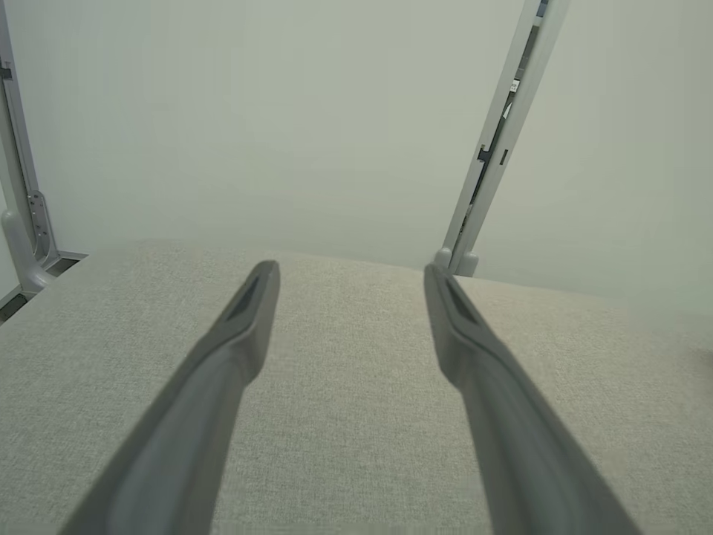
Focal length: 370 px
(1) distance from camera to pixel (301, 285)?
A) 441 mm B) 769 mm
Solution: A) 441 mm
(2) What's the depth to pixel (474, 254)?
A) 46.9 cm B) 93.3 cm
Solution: B) 93.3 cm
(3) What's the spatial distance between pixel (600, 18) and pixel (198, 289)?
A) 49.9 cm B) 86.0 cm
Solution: B) 86.0 cm
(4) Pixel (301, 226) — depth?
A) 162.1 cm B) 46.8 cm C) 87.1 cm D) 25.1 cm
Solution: C) 87.1 cm
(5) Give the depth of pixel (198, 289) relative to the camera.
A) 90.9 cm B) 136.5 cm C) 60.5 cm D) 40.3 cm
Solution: D) 40.3 cm
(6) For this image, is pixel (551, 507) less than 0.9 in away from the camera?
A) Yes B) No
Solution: B) No
